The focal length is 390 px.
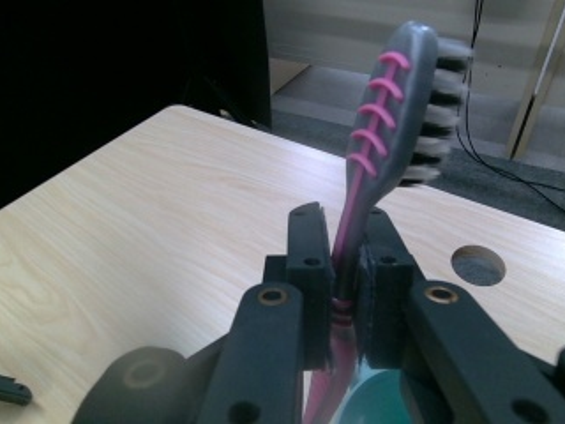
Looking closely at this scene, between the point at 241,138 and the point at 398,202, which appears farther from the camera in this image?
the point at 241,138

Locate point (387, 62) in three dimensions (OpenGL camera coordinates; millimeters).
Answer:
(21, 30, -75)

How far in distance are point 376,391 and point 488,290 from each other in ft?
0.610

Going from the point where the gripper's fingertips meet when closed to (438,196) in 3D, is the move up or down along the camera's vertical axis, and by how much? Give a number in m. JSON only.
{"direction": "up", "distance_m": 0.024}

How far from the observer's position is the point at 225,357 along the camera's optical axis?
0.057 m

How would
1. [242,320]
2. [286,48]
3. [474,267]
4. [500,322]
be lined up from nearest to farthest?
[242,320] → [500,322] → [474,267] → [286,48]

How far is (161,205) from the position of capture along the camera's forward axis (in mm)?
495

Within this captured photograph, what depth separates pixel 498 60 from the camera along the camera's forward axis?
4.034ft

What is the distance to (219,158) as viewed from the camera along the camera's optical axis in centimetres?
55.1

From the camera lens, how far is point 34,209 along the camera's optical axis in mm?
526

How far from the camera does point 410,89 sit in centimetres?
7.1

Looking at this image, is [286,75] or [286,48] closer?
[286,48]

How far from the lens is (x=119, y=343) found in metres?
0.361

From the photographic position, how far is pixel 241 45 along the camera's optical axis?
52.81 inches

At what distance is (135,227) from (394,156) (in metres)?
0.446

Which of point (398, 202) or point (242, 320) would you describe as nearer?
point (242, 320)

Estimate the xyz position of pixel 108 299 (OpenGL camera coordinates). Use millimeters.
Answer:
(-177, -89, -400)

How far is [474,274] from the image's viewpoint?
0.369 m

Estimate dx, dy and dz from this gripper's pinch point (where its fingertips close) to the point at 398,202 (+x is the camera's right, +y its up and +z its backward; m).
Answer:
(0.120, 0.018, -0.327)

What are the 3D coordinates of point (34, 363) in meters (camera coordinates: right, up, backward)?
(-0.226, -0.138, -0.360)

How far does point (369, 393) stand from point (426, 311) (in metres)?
0.175

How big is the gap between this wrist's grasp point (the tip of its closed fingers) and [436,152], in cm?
4.2

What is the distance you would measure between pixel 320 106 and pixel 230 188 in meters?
1.488

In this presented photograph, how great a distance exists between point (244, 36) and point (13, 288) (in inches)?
44.65

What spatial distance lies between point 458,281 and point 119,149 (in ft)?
1.684

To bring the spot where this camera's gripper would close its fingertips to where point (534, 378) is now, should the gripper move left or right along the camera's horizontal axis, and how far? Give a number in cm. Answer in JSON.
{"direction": "right", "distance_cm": 2.0}

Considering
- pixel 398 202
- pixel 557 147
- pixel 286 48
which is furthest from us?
pixel 286 48
